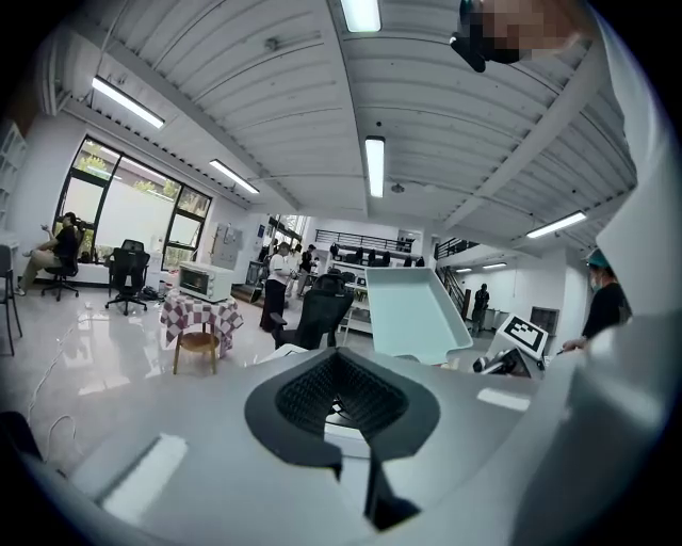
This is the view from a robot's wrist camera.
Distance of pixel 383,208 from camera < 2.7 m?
No
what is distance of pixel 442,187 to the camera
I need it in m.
2.039 m
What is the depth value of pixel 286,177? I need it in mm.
2832 mm
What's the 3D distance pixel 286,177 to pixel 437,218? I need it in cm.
344.8 cm
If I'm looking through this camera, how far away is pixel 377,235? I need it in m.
4.590 m
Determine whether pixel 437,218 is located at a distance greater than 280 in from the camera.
No
